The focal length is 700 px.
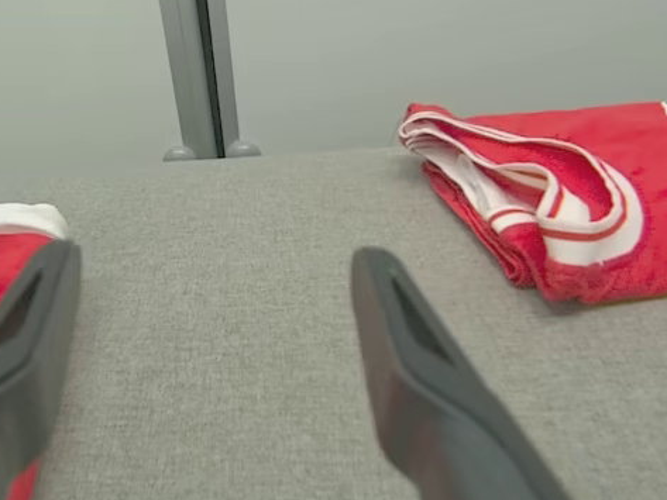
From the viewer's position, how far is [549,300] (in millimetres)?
316

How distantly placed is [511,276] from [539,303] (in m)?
0.017

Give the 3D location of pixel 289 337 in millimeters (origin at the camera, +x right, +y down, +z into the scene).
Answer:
(-19, 36, 294)

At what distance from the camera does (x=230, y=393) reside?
26.7 centimetres

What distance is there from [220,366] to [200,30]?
51.4 cm

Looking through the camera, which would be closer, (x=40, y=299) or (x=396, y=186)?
(x=40, y=299)

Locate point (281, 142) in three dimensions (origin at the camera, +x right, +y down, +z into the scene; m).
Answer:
(-0.059, -0.120, 0.760)

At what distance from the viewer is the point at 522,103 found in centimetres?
74.7

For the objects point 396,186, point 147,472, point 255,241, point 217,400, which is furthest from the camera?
point 396,186

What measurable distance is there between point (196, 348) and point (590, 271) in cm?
16.3

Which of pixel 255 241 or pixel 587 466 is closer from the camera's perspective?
pixel 587 466

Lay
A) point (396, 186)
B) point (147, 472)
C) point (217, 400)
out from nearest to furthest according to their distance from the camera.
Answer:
point (147, 472)
point (217, 400)
point (396, 186)

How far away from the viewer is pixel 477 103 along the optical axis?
74.1 centimetres

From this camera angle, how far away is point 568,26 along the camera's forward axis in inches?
27.85

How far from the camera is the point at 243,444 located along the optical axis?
0.811ft

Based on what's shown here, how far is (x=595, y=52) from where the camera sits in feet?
2.372

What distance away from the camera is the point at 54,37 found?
0.679 meters

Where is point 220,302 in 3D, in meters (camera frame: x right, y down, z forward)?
(-0.052, 0.023, 0.314)

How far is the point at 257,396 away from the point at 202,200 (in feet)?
0.560

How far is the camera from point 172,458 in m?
0.241

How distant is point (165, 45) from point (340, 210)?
0.401 m

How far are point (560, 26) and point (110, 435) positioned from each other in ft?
2.034

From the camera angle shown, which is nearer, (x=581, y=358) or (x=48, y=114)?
(x=581, y=358)
